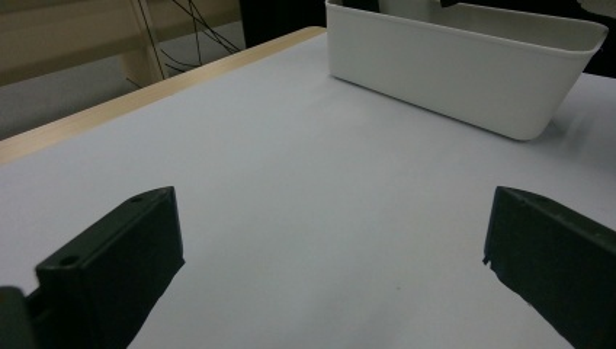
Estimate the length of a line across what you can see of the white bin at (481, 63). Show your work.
Physical size ~ 26.1 cm
Edge pixels: (328, 48), (572, 83)
Size in pixels = sqrt((572 - 328)**2 + (83 - 48)**2) = 246 px
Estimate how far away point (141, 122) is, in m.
0.359
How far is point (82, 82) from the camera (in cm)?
195.8
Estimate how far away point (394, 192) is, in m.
0.273
